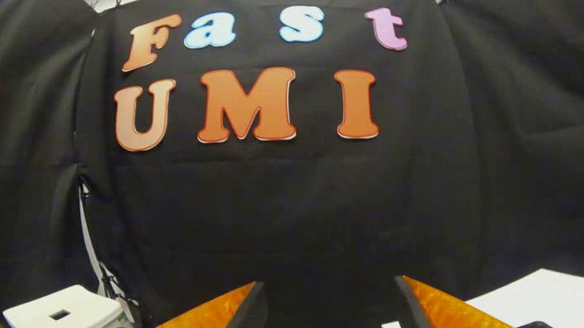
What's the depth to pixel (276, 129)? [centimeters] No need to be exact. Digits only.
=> 108
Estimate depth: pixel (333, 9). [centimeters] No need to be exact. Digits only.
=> 116
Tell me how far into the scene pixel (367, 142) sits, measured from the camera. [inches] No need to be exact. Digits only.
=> 42
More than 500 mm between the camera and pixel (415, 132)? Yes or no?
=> yes
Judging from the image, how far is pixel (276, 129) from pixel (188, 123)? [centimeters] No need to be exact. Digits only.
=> 39
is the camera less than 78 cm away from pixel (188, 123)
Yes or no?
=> no
